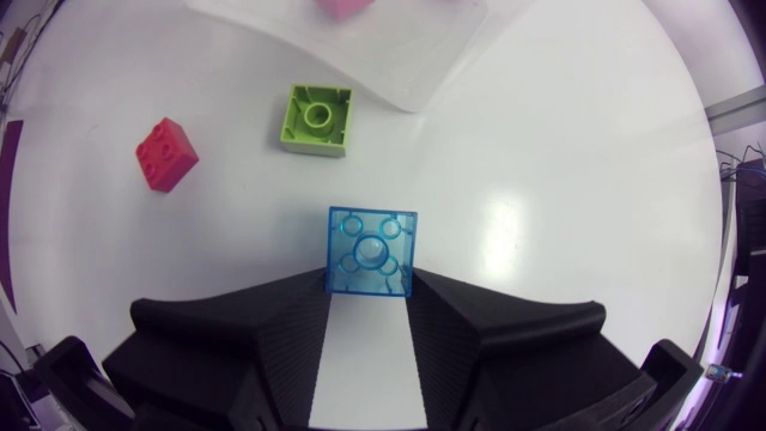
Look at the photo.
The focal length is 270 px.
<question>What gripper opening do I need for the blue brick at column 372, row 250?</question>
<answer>Close to 3.1 centimeters.</answer>
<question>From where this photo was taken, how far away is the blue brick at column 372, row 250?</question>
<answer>It's 9.5 centimeters away.</answer>
